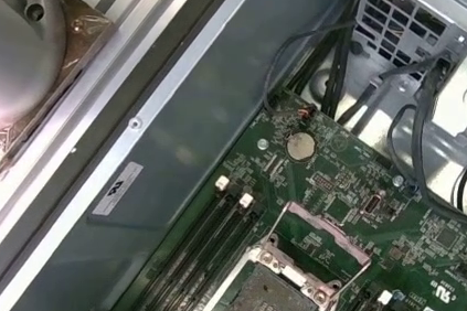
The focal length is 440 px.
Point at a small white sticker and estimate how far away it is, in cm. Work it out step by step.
Pixel: (118, 188)
Opposite edges: (99, 214), (137, 163)
Span in the image = √((137 − 99)² + (214 − 163)²) = 64 px
Actual span ≈ 3.0 cm
Depth = focal length × actual span ÷ span in the image = 440 × 3.0 ÷ 64 = 20.6 cm
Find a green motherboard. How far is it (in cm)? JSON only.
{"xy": [297, 186], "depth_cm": 31.6}
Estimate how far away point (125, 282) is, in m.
0.310
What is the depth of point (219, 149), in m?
0.303
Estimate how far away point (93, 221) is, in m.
0.205
